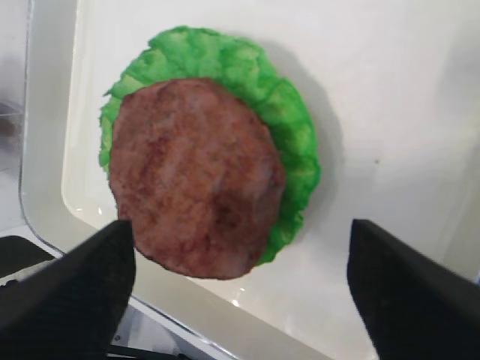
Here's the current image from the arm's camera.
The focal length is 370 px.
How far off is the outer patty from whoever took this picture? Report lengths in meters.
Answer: 0.146 m
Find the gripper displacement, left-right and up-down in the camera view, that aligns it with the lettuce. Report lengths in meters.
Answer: 0.027 m to the left, 0.055 m up
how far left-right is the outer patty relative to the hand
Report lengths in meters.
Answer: 0.017 m to the left
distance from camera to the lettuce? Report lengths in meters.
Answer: 0.174 m
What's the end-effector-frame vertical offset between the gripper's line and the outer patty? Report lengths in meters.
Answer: 0.012 m up
